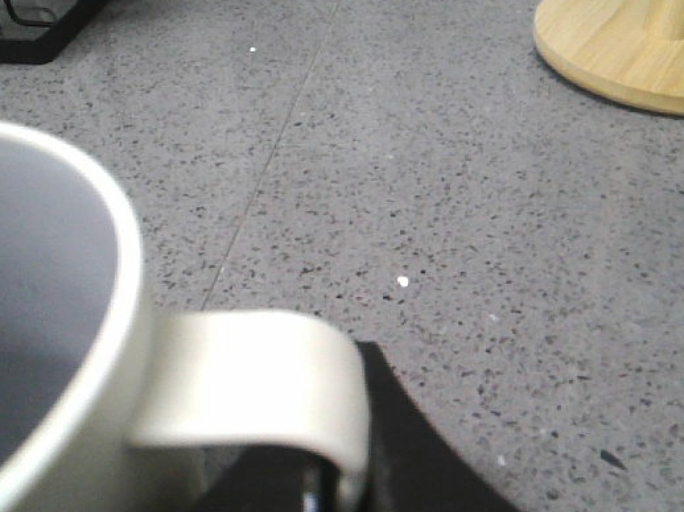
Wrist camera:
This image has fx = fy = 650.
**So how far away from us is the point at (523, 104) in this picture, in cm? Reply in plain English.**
The range from the camera to the point at (523, 104) is 30 centimetres.

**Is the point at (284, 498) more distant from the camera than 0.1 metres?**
no

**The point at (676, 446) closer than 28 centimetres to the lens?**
yes

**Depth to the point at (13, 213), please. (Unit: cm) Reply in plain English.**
In this image, the depth of the point at (13, 213) is roughly 10 centimetres.

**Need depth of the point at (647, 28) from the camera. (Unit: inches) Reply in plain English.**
Seen from the camera, the point at (647, 28) lies at a depth of 13 inches.

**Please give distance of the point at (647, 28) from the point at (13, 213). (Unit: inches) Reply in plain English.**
The Euclidean distance from the point at (647, 28) to the point at (13, 213) measures 12 inches.

